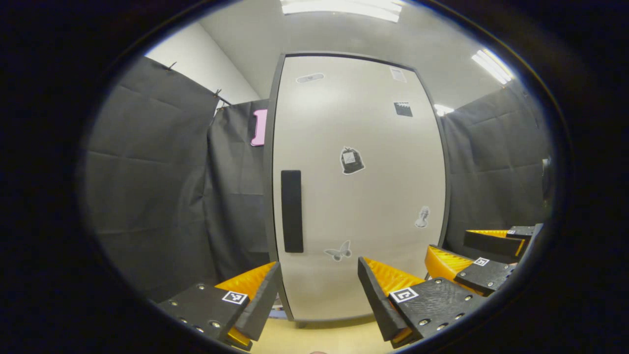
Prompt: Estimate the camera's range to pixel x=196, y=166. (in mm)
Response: I'd estimate 875 mm.

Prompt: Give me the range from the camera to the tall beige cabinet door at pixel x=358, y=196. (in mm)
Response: 278 mm, roughly.

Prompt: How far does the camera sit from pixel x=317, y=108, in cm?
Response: Close to 29.1 cm.

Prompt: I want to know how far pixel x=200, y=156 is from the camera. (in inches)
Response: Looks like 36.5 in.

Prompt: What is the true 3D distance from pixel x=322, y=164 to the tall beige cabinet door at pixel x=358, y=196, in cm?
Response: Just about 9.5 cm.

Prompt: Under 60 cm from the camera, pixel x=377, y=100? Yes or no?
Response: yes

